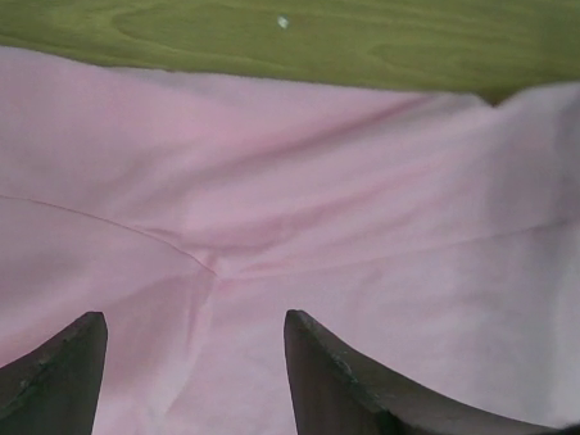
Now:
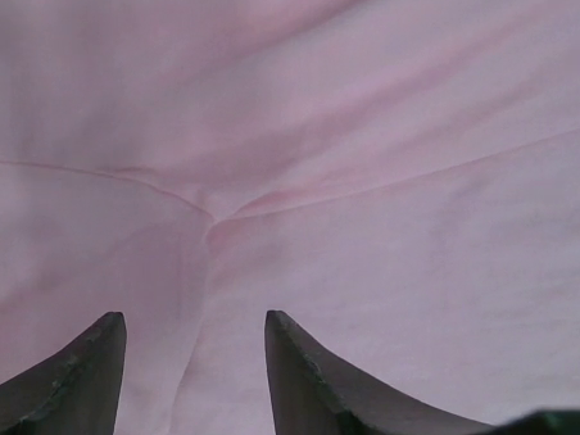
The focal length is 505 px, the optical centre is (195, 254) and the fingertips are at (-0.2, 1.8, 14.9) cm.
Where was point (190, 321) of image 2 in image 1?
[189, 355]
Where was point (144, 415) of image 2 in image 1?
[133, 434]
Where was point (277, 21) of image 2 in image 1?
[277, 140]
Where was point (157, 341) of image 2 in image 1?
[157, 370]
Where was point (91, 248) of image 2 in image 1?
[116, 288]
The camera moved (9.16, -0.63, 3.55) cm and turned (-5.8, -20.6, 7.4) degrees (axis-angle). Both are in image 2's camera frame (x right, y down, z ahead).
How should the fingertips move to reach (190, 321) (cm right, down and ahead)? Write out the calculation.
Match in image 1: (189, 355)
Lens distortion: small
With the camera's turn undone = (189, 355) rotated by (5.8, 20.6, -7.4) degrees = (387, 295)
Disparity in x = 387 − 190 = 197 px
Pixels from centre = 387 − 195 = 192 px
Depth = (focal length × move right − pixels from centre × move ahead) ÷ disparity = (505 × 9.16 − 192 × 3.55) ÷ 197 = (4625.8 − 681.6) ÷ 197 = 3944.2 ÷ 197 = 20.0 cm
Right of the camera = (x − centre x) × depth ÷ focal length = (190 − 195) × 20.0 ÷ 505 = -0.2 cm
Down from the camera = (y − centre y) × depth ÷ focal length = (321 − 254) × 20.0 ÷ 505 = 2.7 cm
From the fingertips = (right, down, depth) − fingertips = (-0.2, 2.7, 20.0) − (-0.2, 1.8, 14.9) = (0.0, 0.9, 5.1) cm
If I closed now, would that point be between the fingertips? no
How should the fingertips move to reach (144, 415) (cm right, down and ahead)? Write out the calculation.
Match in image 1: (133, 434)
Lens distortion: small
With the camera's turn undone = (133, 434) rotated by (5.8, 20.6, -7.4) degrees = (337, 377)
Disparity in x = 337 − 144 = 193 px
Pixels from centre = 337 − 195 = 142 px
Depth = (focal length × move right − pixels from centre × move ahead) ÷ disparity = (505 × 9.16 − 142 × 3.55) ÷ 193 = (4625.8 − 504.1) ÷ 193 = 4121.7 ÷ 193 = 21.4 cm
Right of the camera = (x − centre x) × depth ÷ focal length = (144 − 195) × 21.4 ÷ 505 = -2.2 cm
Down from the camera = (y − centre y) × depth ÷ focal length = (415 − 254) × 21.4 ÷ 505 = 6.8 cm
From the fingertips = (right, down, depth) − fingertips = (-2.2, 6.8, 21.4) − (-0.2, 1.8, 14.9) = (-2.0, 5.0, 6.5) cm
If I closed now, would that point be between the fingertips? no
